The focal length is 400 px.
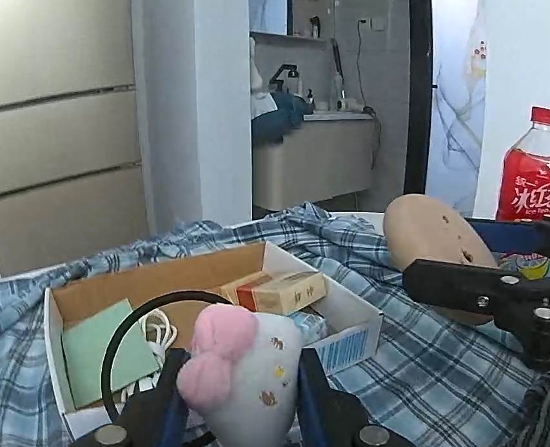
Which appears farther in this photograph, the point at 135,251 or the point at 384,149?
the point at 384,149

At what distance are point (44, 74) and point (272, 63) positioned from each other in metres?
1.354

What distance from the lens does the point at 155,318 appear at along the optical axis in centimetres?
32.6

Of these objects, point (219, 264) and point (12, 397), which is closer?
point (12, 397)

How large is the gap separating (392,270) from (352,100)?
1.867 meters

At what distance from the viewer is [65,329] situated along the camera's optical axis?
1.061ft

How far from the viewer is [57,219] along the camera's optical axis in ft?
3.495

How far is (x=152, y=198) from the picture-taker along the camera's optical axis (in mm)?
1845

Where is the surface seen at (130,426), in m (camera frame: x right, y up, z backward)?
(-0.032, -0.045, -0.075)

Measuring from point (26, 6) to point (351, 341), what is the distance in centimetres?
116.5

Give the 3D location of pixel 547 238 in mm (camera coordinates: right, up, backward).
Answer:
(155, -5, -186)

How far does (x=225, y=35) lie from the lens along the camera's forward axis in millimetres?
1359

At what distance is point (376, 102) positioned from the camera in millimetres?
2188

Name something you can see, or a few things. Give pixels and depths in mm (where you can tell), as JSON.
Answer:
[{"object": "white cable", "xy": [156, 329]}, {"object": "blue-and-white packet", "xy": [310, 324]}, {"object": "box", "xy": [346, 313], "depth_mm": 333}, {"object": "cushion", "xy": [433, 235], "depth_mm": 183}, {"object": "green sheet", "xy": [98, 358]}, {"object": "orange carton", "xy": [282, 290], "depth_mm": 321}]

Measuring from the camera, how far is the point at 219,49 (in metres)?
1.362

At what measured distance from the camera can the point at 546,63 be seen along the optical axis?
1.677 feet

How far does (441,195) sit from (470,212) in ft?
0.634
